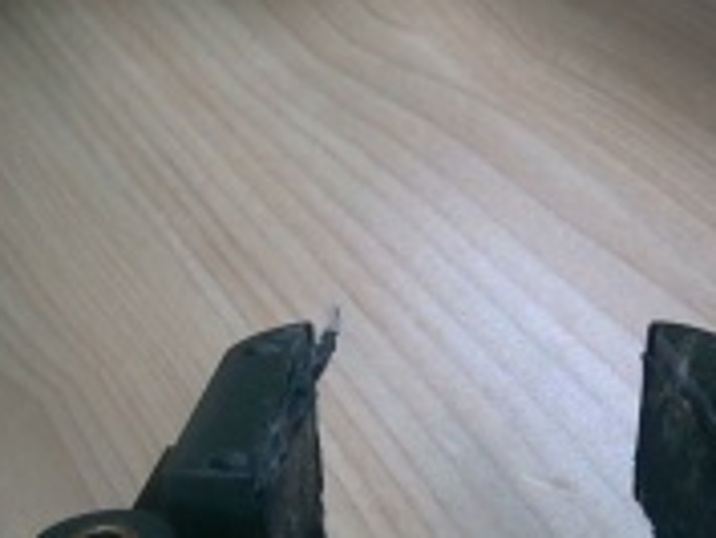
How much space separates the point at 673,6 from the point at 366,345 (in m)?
0.110

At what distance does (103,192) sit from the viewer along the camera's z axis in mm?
216

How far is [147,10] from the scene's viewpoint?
0.250m

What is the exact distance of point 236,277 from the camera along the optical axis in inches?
7.55

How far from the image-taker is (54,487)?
17.4 cm

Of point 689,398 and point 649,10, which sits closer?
point 689,398

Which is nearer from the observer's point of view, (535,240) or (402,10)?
(535,240)

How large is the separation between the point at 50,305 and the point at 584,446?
4.75 inches

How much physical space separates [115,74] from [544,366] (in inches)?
5.56

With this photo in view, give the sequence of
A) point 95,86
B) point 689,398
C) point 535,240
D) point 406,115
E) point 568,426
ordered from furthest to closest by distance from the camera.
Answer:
1. point 95,86
2. point 406,115
3. point 535,240
4. point 568,426
5. point 689,398

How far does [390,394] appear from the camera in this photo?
0.167 meters

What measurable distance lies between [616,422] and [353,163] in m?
0.085

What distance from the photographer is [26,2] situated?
266 millimetres

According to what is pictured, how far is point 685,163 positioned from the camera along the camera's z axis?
18.1 centimetres

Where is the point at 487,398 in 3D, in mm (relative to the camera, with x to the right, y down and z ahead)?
(24, 24, 162)

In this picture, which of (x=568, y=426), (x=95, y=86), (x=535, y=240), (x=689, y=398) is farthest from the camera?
(x=95, y=86)

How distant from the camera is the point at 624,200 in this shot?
17.9 centimetres

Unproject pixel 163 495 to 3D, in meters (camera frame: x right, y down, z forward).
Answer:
(-0.016, 0.019, 0.074)

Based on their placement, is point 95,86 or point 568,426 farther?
point 95,86

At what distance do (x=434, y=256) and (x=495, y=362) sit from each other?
28 mm

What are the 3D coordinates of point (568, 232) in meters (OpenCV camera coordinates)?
(0.043, -0.007, 0.178)

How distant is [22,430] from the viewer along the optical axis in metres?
0.183
